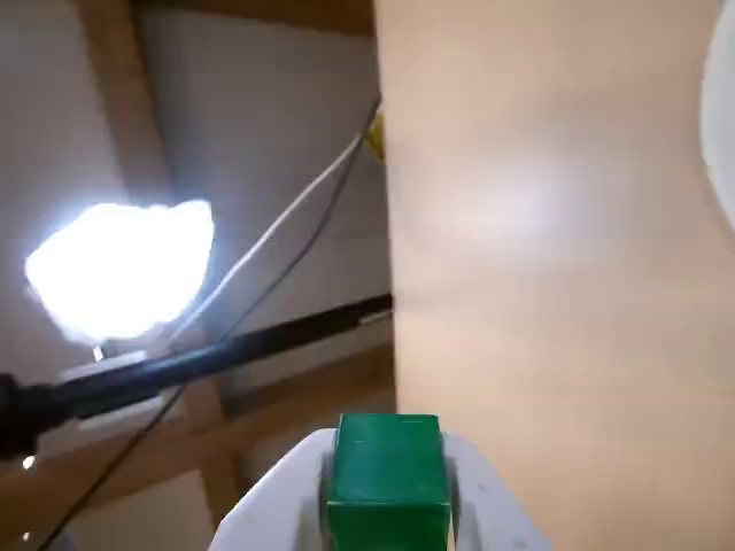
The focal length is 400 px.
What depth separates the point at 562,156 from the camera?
217 mm

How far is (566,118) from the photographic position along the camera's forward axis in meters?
0.210

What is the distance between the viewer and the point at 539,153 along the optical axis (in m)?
0.227
